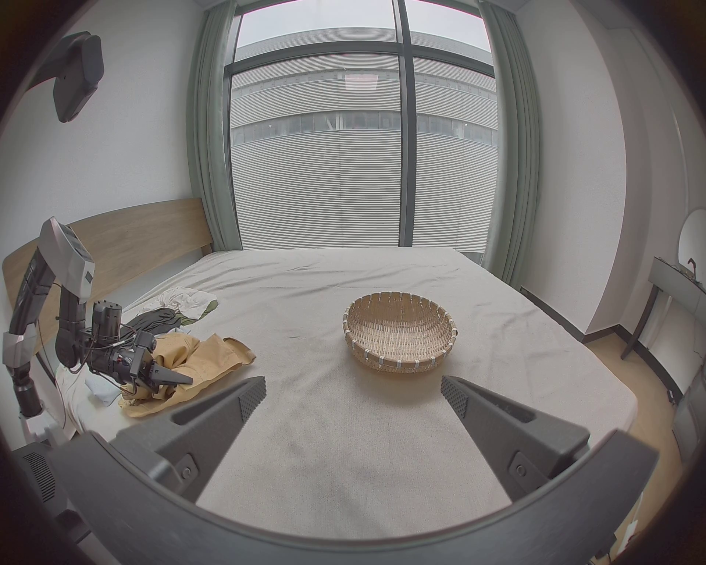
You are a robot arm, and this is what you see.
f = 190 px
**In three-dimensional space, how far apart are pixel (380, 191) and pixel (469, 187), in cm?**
Around 69.4 centimetres.

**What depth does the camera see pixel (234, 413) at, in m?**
0.063 metres or so.

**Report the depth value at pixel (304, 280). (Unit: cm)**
Around 84.4 centimetres.

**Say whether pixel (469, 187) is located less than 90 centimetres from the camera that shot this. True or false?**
False.

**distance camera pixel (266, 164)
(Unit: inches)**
Maybe 49.4 inches.

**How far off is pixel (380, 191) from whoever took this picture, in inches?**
Somewhere near 53.6 inches.

